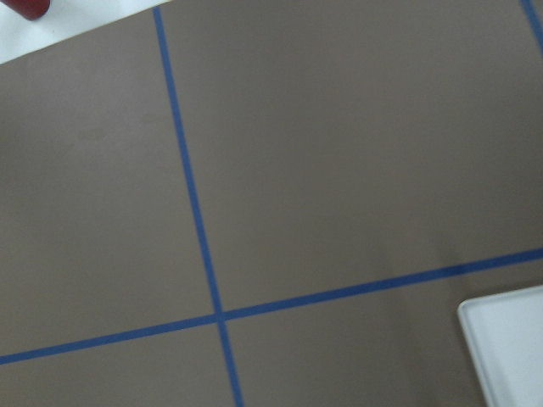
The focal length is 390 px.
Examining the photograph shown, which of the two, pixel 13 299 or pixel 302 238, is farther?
pixel 13 299

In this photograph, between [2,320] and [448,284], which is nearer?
[448,284]

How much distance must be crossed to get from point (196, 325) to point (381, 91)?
0.328m

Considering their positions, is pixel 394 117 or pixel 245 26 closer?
pixel 394 117

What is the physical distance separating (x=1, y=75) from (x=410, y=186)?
56.0 centimetres

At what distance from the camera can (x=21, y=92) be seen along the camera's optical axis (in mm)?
533

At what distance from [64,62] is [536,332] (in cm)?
62.7

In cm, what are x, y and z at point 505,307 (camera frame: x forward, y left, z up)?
(37.4, -22.2, -9.7)

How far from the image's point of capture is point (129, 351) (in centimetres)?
45.5

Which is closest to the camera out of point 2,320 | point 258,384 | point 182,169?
point 258,384

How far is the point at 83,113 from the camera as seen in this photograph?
507 mm

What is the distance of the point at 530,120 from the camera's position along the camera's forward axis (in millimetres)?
389

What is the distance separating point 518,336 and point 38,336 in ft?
1.744

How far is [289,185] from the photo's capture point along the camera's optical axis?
43.6 centimetres

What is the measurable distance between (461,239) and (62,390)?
1.580 ft

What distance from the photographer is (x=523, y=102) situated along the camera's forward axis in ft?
1.289

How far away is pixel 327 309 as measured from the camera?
0.412 meters

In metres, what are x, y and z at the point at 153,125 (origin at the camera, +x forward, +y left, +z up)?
(0.482, 0.144, 0.098)

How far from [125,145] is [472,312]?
428 millimetres

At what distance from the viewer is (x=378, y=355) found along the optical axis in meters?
0.395

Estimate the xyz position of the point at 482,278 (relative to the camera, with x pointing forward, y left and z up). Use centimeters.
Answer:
(38.3, -20.4, -7.1)

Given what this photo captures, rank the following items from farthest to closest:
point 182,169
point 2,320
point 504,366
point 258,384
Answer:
point 2,320
point 182,169
point 258,384
point 504,366

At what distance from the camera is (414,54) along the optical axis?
423 millimetres
